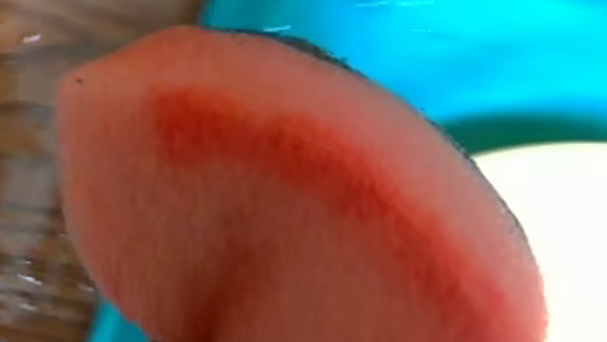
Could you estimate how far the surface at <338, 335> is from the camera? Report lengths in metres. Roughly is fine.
0.07 metres
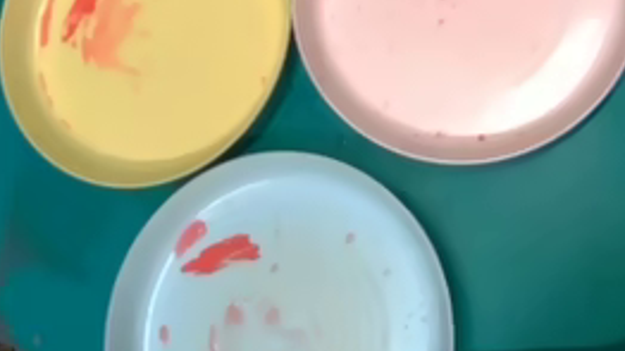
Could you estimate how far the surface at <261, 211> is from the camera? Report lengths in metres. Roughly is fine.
0.43 metres
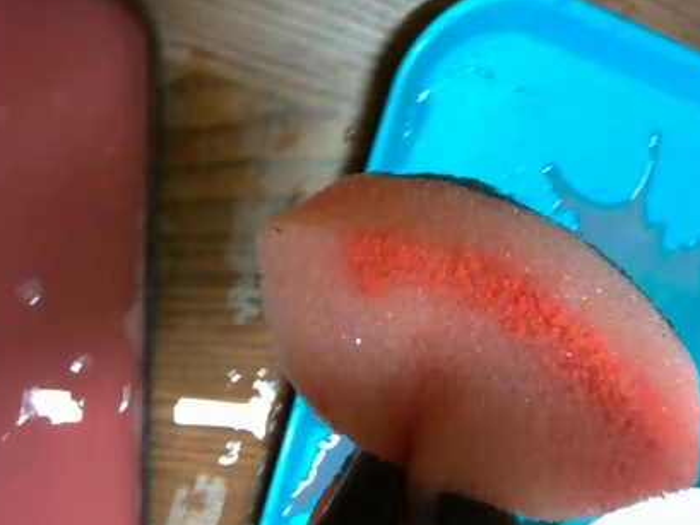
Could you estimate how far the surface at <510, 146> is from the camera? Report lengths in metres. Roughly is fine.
0.21 metres
